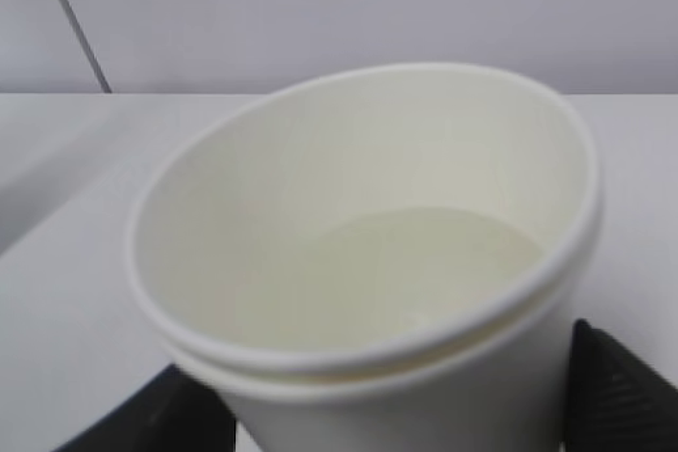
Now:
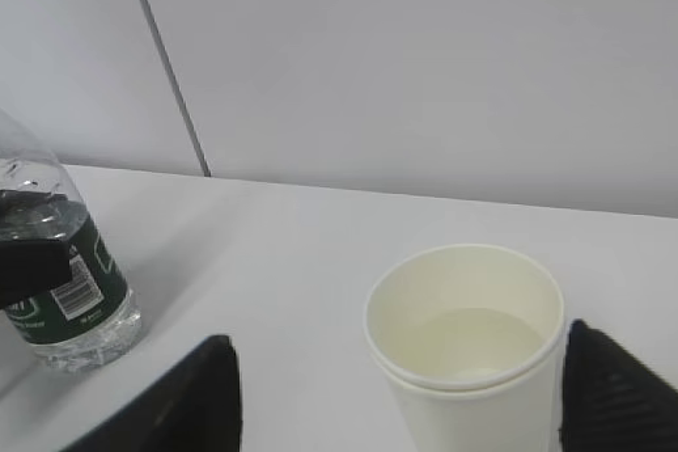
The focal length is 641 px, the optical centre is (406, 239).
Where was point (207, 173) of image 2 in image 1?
[106, 89]
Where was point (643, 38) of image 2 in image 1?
out of view
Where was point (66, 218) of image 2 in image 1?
out of view
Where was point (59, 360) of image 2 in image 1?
out of view
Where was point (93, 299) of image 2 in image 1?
out of view
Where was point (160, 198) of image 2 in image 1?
[39, 122]
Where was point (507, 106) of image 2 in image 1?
out of view
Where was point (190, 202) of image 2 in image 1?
[73, 123]
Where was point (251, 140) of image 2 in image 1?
[153, 37]
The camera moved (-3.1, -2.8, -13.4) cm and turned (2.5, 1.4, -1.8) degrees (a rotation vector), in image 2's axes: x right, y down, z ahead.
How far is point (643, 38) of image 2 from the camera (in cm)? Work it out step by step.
Same point in image 1: out of view, so can't triangulate
Estimated depth ≈ 35.7 cm
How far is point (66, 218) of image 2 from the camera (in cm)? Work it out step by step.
Same point in image 1: out of view, so can't triangulate
Estimated depth ≈ 31.2 cm
